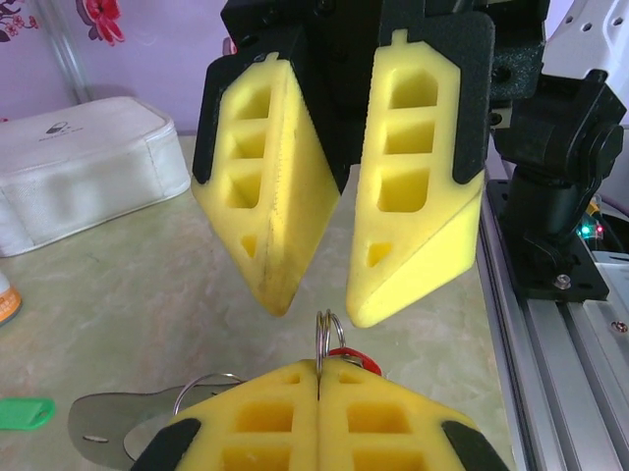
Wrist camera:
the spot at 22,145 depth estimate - 18.3 in
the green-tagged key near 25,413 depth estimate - 10.5 in
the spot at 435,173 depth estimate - 3.2 in
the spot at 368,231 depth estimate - 3.3 in
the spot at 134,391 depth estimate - 11.0 in
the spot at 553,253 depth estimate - 13.3 in
